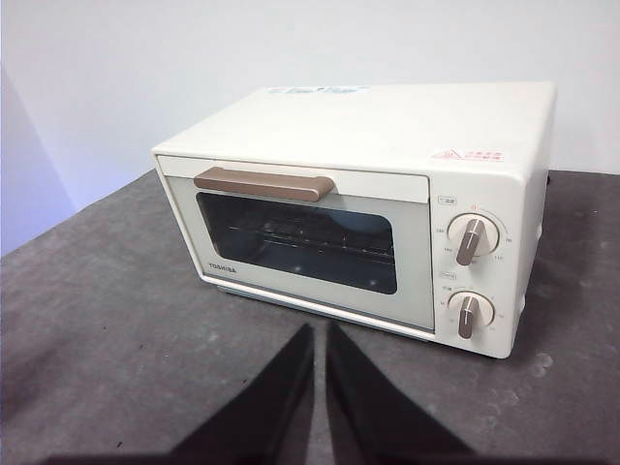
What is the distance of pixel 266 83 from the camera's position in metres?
0.83

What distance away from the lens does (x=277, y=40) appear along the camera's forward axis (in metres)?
0.77

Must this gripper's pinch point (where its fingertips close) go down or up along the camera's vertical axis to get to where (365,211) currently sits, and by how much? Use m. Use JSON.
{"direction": "up", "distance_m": 0.046}

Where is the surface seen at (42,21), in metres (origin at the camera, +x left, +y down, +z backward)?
(0.637, -0.484, -1.008)

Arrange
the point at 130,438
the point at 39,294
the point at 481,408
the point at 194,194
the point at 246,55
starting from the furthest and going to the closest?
the point at 246,55
the point at 39,294
the point at 194,194
the point at 130,438
the point at 481,408

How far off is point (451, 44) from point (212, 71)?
46.4 centimetres

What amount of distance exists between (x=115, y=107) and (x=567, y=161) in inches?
38.07

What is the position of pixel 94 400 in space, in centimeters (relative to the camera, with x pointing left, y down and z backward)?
(22.6, 17.2, -44.4)

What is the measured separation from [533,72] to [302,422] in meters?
0.67

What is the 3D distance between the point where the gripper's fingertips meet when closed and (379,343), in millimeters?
344

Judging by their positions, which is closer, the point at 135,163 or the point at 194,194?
the point at 194,194

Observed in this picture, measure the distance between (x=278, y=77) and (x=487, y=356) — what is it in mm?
614

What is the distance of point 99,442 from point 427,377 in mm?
307

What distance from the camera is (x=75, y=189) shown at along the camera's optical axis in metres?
1.34

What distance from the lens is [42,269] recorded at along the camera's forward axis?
26.67 inches

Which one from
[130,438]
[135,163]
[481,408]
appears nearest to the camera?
[481,408]

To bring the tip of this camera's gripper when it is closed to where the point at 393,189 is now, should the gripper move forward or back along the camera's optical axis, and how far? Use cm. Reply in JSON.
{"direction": "forward", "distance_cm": 21.2}

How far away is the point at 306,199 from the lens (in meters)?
0.35

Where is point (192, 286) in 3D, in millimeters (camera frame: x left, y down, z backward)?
(168, 74, -584)

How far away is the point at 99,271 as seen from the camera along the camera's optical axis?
0.65 m

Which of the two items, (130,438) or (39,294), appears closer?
(130,438)

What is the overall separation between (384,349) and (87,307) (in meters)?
0.40

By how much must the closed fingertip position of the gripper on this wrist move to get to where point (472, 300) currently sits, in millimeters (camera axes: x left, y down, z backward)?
(-123, 26, -228)

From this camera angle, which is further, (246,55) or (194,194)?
(246,55)

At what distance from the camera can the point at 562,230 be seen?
0.56m

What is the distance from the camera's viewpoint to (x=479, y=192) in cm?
30.3

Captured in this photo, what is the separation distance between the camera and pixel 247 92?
0.86 m
